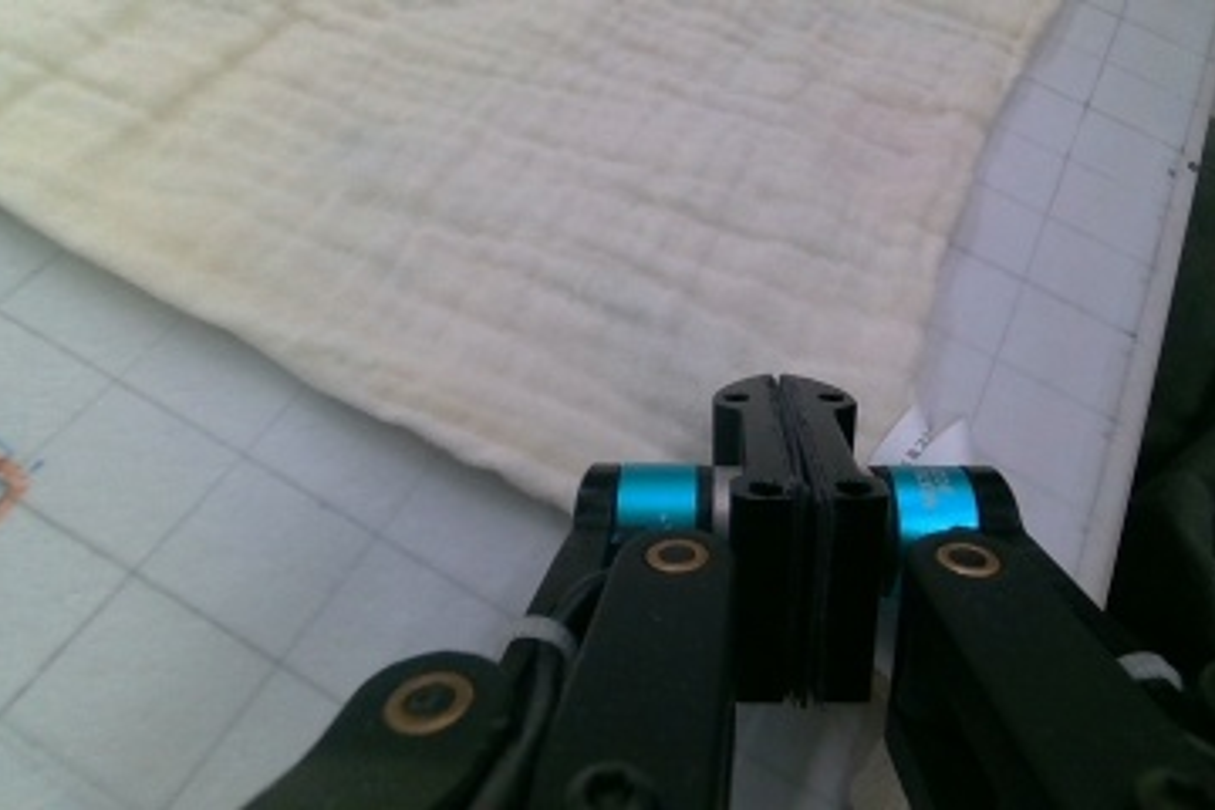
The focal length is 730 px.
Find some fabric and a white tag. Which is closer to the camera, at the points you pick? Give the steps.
Fabric: pixel (548, 210), depth ≈ 13.7 cm
White tag: pixel (923, 447), depth ≈ 11.5 cm
Compare the depths: 11.5 < 13.7
Closer: white tag
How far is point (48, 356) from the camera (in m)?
0.110
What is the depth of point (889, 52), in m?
0.176
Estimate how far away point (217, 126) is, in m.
0.136
